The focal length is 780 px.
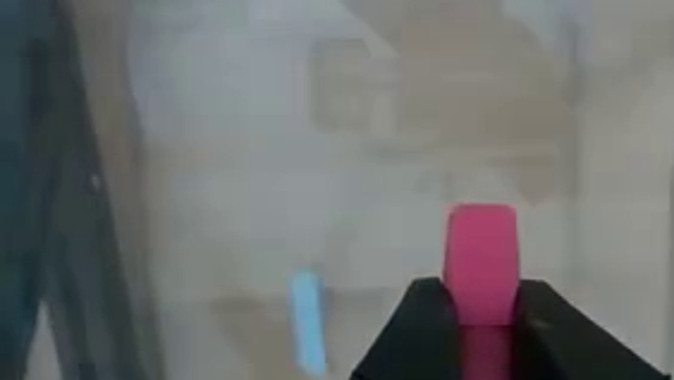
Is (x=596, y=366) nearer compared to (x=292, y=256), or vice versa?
(x=596, y=366)

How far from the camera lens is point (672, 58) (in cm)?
23.7

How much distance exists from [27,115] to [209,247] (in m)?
0.072

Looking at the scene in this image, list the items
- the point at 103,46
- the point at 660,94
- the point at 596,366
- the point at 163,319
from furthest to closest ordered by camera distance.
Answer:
the point at 163,319 → the point at 103,46 → the point at 660,94 → the point at 596,366

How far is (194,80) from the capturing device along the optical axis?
261 millimetres

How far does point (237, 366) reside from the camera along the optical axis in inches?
11.29

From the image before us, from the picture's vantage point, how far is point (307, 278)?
27.4 cm

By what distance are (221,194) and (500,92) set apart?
3.97 inches

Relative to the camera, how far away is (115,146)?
271 millimetres

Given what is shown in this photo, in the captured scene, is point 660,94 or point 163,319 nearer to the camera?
point 660,94

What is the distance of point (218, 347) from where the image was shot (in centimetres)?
28.6

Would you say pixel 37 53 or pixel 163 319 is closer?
pixel 37 53

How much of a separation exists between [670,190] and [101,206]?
193 millimetres

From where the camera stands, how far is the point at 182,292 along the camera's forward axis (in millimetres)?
282

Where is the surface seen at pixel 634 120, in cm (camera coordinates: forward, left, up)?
(24.3, -9.7, 2.2)

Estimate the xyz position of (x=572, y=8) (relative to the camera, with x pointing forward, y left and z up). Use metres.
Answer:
(0.237, -0.074, 0.057)

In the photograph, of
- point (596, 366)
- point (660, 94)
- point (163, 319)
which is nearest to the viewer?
point (596, 366)

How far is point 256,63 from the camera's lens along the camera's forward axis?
25.6 cm

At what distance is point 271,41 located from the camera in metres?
0.254

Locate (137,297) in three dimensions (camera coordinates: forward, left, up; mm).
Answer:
(285, 71, -39)

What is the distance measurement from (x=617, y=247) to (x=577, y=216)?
1.8 cm

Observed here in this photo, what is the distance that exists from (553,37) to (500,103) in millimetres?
27
